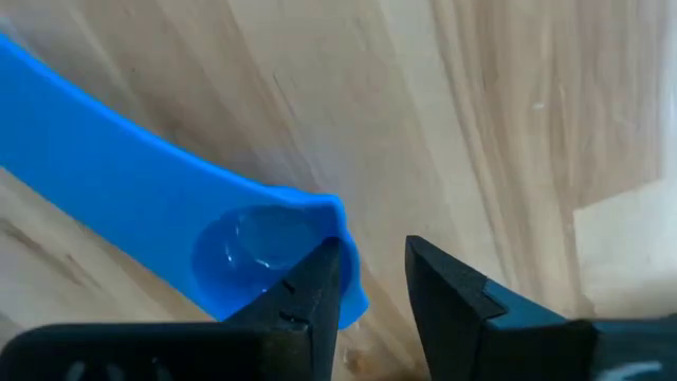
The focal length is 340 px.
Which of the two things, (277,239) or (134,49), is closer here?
(134,49)

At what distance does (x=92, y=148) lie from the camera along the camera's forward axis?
0.294ft

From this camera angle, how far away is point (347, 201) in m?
0.12

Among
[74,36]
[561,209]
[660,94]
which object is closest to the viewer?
[74,36]

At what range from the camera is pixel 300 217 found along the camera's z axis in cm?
11.0

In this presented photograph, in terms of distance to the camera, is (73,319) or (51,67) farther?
(73,319)

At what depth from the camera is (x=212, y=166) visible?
0.312ft

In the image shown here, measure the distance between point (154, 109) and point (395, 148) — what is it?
0.250 ft

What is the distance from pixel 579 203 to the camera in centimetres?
13.3

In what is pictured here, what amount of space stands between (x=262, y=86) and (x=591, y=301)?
0.18 meters

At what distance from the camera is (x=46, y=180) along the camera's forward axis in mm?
92

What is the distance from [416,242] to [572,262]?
94 millimetres

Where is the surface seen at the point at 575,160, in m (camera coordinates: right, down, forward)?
(0.083, -0.011, 0.123)

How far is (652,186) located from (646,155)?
0.02 meters

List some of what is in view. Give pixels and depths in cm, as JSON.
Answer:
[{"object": "single blue cup", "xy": [160, 201], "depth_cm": 9.6}]

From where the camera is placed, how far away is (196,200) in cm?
9.7

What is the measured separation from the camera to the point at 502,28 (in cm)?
9.9

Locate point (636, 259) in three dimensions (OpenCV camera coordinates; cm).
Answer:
(12.9, 3.0, 15.1)
